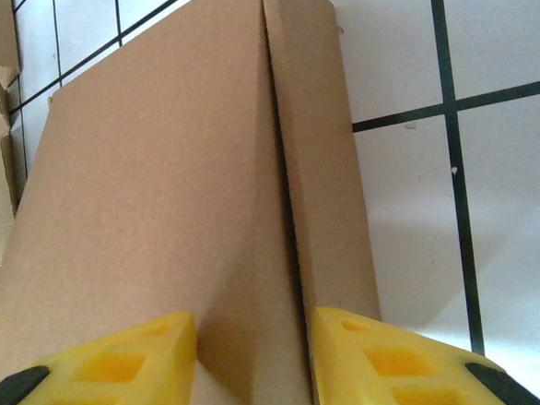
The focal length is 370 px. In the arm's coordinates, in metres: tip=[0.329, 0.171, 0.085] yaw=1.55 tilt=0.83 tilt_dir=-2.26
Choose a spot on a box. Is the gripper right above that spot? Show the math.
Box: at (153, 199)
Going straight down, the gripper lands at: (252, 328)
Offset right in the image ≈ -0.040 m
Offset up in the image ≈ 0.033 m
Image right, in the arm's axes = (cos(yaw), sin(yaw)) = (cos(1.55), sin(1.55)) = (0.021, 1.000)
Image up, in the arm's axes = (-sin(yaw), cos(yaw)) = (-1.000, 0.021)
Move = offset right × image right + offset up × image up = -0.040 × (0.021, 1.000) + 0.033 × (-1.000, 0.021) = (-0.034, -0.039) m
Target = tip + move = (0.329, 0.171) + (-0.034, -0.039) = (0.295, 0.132) m
Distance to move = √((-0.034)² + (-0.039)²) = 0.052 m
Lined up (within 0.02 m)? 0.052 ≥ 0.02, so no
